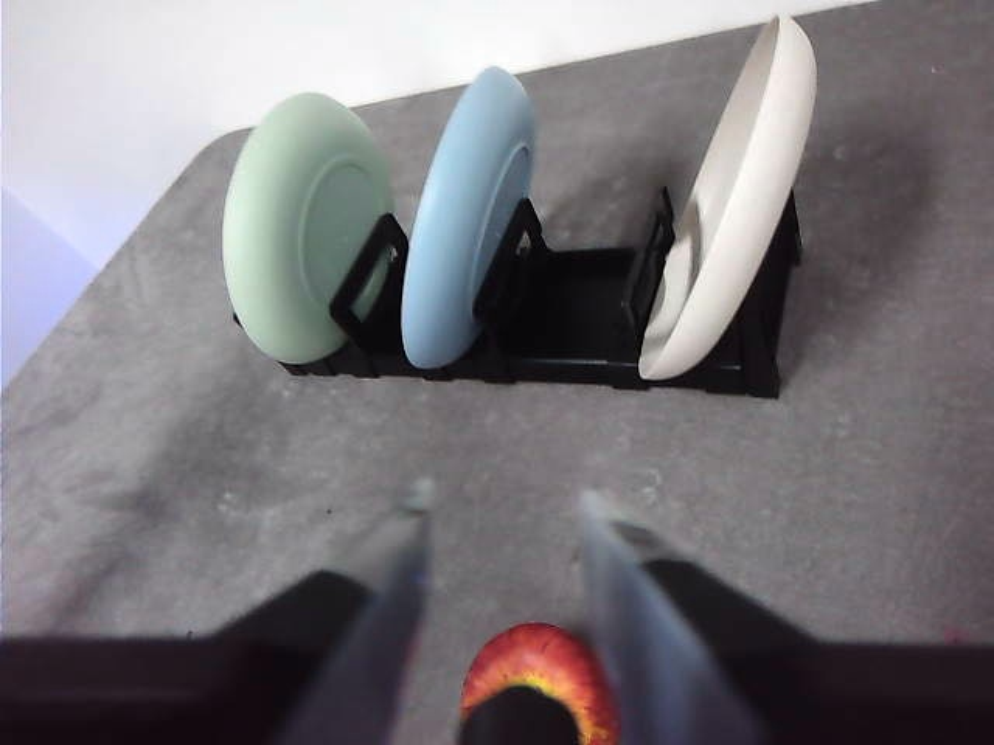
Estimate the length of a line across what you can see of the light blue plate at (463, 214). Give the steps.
True size ≈ 18.4 cm
Edge pixels: (416, 367), (513, 77)
Apparent size = √((513 - 416)² + (367 - 77)²) = 306 px
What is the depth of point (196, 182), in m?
0.94
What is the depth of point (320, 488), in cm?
51.3
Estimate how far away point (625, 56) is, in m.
0.70
